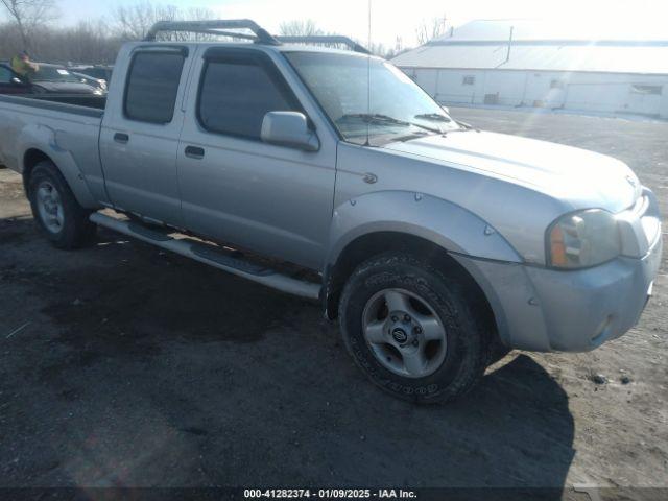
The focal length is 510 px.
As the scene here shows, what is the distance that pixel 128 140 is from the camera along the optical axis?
13.8 feet

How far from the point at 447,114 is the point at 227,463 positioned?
3.16 meters

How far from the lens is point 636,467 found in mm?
2533

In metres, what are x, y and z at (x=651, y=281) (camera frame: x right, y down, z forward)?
(1.71, 0.17, 2.74)

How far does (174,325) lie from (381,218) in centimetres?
195

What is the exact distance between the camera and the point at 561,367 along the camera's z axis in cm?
341

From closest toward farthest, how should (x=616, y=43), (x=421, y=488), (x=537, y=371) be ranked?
(x=421, y=488) < (x=537, y=371) < (x=616, y=43)

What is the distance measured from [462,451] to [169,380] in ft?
5.83

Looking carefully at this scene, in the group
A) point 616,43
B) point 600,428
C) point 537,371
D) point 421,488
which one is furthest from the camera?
point 616,43

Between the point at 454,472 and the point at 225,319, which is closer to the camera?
the point at 454,472

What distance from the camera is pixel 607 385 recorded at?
321cm

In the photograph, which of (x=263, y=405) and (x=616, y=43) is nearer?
(x=263, y=405)

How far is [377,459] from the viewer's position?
2.54m

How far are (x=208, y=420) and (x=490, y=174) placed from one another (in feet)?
6.54

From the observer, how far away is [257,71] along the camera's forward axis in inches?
137

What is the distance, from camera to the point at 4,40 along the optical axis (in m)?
54.3

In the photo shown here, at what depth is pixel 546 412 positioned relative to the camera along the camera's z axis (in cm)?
295

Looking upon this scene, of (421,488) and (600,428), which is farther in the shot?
(600,428)

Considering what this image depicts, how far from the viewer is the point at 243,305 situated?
166 inches

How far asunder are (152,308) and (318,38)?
261cm

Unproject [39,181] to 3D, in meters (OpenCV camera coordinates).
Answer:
(-3.03, -0.71, 5.24)

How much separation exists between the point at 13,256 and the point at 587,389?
207 inches

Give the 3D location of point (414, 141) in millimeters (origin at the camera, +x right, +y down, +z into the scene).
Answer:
(510, -687, 3207)
